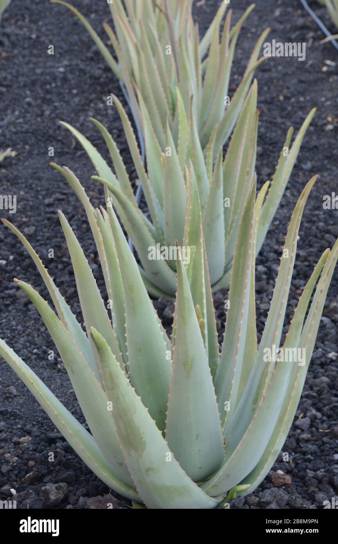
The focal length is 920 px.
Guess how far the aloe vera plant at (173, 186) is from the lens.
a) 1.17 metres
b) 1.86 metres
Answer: b
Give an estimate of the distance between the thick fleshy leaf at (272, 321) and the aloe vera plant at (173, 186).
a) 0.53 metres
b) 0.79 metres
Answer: a
